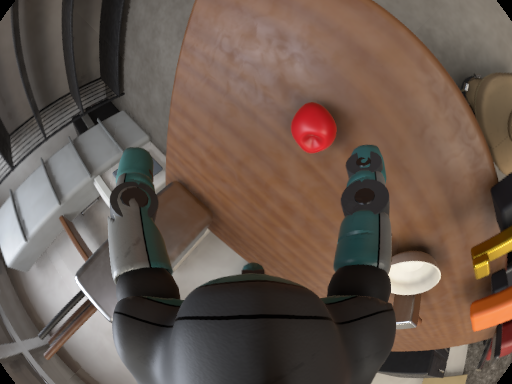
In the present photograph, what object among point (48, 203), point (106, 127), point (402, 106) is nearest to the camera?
point (402, 106)

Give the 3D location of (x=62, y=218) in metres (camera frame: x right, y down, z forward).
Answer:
(-2.206, 0.302, 1.268)

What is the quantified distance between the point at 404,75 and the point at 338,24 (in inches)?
4.00

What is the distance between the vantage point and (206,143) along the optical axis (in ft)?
1.357

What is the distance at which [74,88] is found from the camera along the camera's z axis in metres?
1.200

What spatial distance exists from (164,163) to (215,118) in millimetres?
2070

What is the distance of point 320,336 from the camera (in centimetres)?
2.5

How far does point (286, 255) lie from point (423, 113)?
1.642 ft

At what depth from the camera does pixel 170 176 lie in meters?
0.634

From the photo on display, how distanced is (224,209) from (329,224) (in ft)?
1.041

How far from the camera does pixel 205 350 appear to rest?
0.021 metres

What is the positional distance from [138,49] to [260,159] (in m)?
2.105

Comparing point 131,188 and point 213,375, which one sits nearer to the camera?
point 213,375

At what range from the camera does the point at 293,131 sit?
0.228 metres

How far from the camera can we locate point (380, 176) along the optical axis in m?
0.076

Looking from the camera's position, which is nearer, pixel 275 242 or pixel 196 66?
pixel 196 66

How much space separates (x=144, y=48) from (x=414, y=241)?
2.308 meters

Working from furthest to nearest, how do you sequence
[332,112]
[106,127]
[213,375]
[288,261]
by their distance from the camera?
[106,127] → [288,261] → [332,112] → [213,375]

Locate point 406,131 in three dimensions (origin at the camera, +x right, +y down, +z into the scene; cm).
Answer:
(20.2, -8.1, 18.2)

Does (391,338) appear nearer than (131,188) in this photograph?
Yes

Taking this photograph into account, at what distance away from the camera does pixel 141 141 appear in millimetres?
2016

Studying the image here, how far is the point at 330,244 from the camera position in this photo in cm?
40.2

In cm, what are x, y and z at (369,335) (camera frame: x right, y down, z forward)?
(3.1, 3.9, 3.3)
